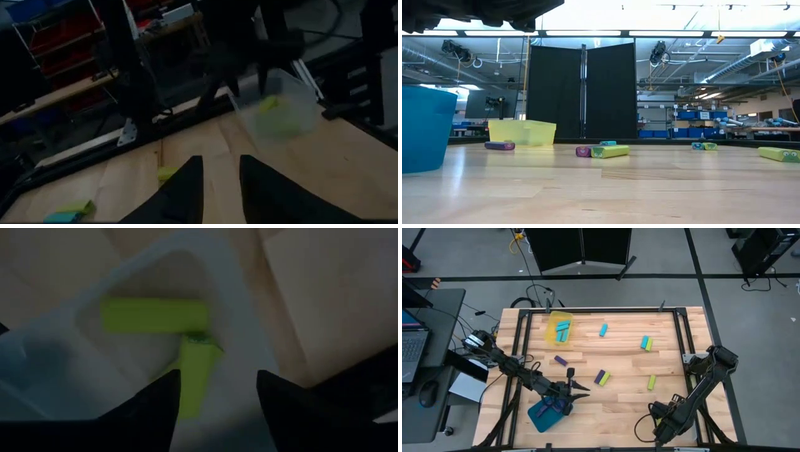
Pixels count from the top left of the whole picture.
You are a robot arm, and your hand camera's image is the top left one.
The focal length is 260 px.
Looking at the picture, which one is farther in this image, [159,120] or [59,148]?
[59,148]

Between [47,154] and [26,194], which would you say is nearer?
[26,194]

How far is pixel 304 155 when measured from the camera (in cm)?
38.6

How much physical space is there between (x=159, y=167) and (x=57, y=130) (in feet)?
11.905

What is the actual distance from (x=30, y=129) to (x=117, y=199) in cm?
378.5

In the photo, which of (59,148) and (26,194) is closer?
(26,194)

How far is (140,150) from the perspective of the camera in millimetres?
612

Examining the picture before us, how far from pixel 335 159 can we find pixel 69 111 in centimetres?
389.3

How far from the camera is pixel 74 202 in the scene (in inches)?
19.94

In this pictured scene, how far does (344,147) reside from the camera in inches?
14.60

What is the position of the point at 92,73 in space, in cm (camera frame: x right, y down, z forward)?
(-147.7, -52.5, 359.3)

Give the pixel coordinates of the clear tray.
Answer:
(292, 95)

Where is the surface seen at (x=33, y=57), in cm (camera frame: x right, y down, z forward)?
(-229.8, -75.9, 358.1)

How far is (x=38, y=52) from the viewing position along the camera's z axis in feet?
11.705

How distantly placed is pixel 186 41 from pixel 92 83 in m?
1.132

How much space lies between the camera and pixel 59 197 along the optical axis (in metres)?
0.551

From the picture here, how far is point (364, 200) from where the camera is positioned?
282 millimetres

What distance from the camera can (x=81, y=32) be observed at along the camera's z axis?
3533 mm
